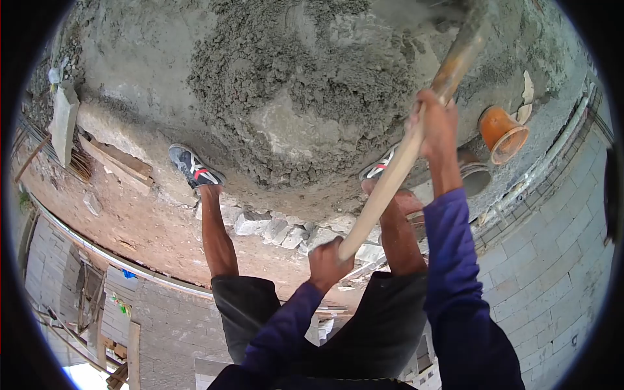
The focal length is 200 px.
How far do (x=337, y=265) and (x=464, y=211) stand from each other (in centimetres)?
25.5

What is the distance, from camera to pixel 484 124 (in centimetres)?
55.6

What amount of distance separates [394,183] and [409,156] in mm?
53

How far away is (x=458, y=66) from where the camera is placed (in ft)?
0.690

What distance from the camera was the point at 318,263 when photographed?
1.279 feet

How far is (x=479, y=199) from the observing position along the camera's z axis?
2.848 feet

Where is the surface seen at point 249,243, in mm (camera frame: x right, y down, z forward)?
(-537, 402, 1522)

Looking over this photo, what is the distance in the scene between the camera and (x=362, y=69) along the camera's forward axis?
44.3 centimetres

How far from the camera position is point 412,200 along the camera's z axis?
33.94 inches

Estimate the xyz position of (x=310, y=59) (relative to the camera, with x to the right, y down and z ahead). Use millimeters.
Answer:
(-14, -403, 505)

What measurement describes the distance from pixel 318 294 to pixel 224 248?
332mm

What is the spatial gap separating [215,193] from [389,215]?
0.616m

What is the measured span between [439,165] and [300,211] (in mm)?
782

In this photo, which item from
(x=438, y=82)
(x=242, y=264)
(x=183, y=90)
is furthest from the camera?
(x=242, y=264)

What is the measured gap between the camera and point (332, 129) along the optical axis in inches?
24.27

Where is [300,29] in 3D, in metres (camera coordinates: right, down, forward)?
(-0.046, -0.509, 0.467)

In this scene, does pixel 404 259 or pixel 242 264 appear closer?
pixel 404 259

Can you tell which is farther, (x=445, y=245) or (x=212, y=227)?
(x=212, y=227)

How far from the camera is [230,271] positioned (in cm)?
52.3

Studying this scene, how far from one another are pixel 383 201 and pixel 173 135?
77.2 centimetres

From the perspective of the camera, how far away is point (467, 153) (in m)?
0.834

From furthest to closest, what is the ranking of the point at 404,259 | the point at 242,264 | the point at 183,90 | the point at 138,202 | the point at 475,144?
the point at 242,264, the point at 138,202, the point at 475,144, the point at 183,90, the point at 404,259
